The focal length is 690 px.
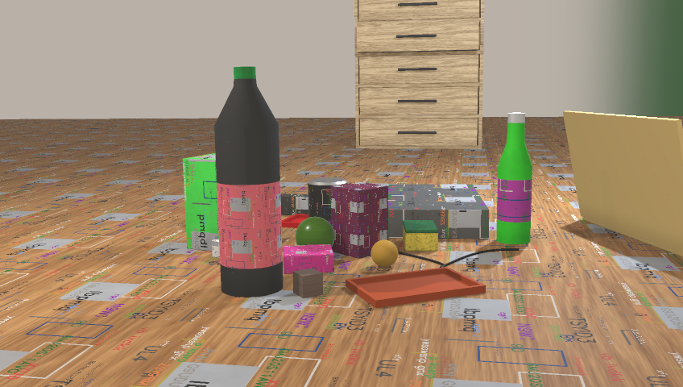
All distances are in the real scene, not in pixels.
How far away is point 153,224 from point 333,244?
46.3 centimetres

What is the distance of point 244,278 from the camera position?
3.089ft

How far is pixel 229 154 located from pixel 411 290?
31.1 cm

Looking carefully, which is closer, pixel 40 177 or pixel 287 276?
pixel 287 276

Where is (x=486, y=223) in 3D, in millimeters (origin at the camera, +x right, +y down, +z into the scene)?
(267, 56, 1270)

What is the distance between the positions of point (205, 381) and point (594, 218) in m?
0.963

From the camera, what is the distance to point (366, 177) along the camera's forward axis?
2.118 meters

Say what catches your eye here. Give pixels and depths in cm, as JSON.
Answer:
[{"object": "tray", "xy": [413, 286], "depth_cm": 97.4}, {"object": "block", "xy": [308, 283], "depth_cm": 93.8}, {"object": "box", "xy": [440, 207], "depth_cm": 129.4}, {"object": "bottle", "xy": [515, 185], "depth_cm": 121.3}]

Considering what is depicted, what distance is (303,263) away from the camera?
105.8 cm

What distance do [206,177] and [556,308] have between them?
61.9 centimetres

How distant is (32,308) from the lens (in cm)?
91.1

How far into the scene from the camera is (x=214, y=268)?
1099mm

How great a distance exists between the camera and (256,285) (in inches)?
37.19

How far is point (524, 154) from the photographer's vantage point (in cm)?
121.4

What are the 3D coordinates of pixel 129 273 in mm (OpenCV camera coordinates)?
(-330, 124, 1073)

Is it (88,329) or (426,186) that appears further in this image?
(426,186)

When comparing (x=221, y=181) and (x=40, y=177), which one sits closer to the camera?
(x=221, y=181)

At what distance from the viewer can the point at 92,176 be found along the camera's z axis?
2226 mm
